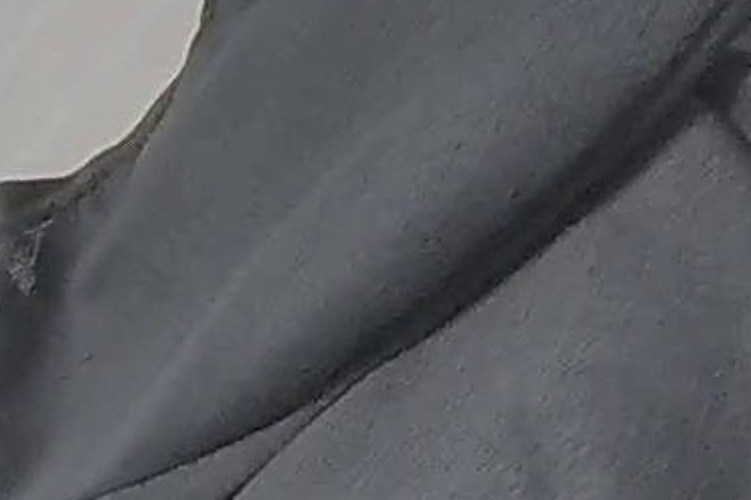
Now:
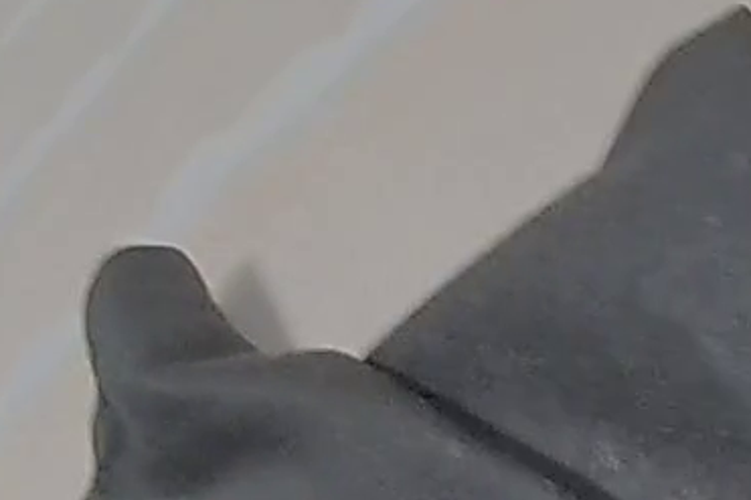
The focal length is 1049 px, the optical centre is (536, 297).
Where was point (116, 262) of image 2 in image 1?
out of view
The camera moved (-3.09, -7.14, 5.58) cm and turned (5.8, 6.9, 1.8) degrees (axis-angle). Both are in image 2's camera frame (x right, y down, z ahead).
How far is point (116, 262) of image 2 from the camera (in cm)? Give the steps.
Match in image 1: out of view, so can't triangulate
Estimated depth: about 17.0 cm
